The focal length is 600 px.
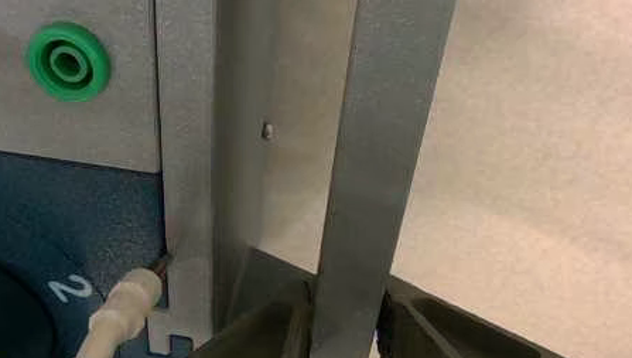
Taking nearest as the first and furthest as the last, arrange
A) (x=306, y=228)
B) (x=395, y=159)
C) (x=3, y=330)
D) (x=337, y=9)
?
(x=395, y=159)
(x=3, y=330)
(x=337, y=9)
(x=306, y=228)

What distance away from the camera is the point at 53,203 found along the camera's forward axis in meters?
0.127

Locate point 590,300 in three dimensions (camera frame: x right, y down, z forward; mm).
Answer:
(106, 47, 232)

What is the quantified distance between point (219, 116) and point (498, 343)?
0.065 metres

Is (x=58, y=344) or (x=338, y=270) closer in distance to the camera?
(x=338, y=270)

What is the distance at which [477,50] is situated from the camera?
0.599ft

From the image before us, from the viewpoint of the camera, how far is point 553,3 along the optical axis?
0.566ft

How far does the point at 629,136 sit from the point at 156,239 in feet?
0.494

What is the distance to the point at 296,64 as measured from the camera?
19.1 centimetres

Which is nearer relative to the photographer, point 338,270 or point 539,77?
point 338,270

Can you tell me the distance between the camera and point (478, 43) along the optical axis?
7.13 inches

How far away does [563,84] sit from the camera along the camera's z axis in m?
0.185

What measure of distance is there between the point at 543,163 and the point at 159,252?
133mm

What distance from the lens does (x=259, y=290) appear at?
16.2cm

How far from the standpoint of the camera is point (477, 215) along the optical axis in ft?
0.709

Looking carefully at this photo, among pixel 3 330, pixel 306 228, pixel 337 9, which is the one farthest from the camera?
pixel 306 228

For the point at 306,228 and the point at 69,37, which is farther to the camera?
the point at 306,228

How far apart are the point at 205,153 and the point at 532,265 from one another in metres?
0.153

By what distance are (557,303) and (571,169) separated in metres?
0.063

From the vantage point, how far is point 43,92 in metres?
0.115

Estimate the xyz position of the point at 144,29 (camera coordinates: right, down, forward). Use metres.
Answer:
(-0.031, -0.027, 0.108)

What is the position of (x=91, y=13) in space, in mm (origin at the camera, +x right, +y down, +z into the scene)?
(-40, -30, 108)

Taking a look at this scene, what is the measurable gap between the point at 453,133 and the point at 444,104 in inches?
0.45
